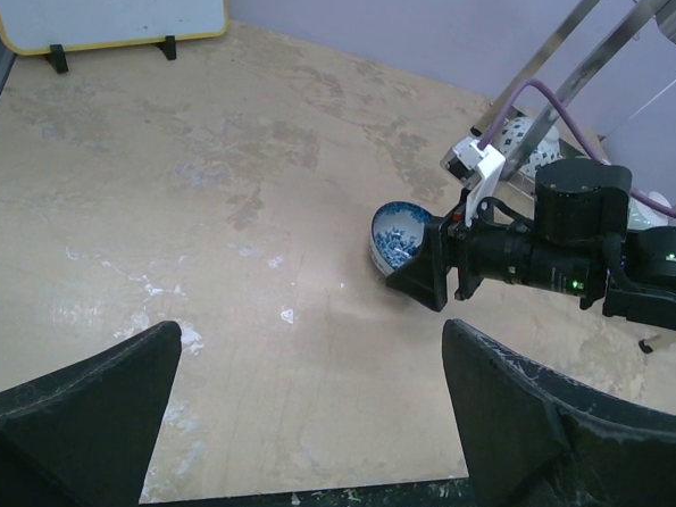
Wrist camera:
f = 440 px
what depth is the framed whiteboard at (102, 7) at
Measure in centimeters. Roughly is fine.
I'd say 55 centimeters.

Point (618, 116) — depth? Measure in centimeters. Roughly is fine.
Somewhere near 102 centimeters.

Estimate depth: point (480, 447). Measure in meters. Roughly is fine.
Around 0.11 meters.

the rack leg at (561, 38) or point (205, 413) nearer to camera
It looks like point (205, 413) is nearer.

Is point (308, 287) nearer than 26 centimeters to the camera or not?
no

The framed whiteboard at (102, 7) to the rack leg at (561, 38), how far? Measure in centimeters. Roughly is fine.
Roughly 64 centimeters.

